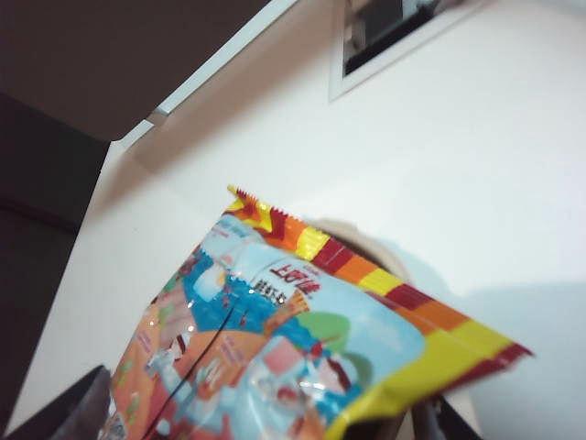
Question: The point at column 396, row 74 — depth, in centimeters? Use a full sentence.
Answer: The distance between the lens and the point at column 396, row 74 is 25.1 centimeters.

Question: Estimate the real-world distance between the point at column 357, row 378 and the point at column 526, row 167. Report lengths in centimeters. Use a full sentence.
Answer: In the real scene, the point at column 357, row 378 and the point at column 526, row 167 are separated by 13.0 centimeters, point to point.

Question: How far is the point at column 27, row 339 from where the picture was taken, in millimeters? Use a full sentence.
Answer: The range from the camera to the point at column 27, row 339 is 2309 millimeters.

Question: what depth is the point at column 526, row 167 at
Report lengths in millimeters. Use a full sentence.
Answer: The camera sees the point at column 526, row 167 at a depth of 170 millimeters.

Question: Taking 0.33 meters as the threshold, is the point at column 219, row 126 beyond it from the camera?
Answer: yes

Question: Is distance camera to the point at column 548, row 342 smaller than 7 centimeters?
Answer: no

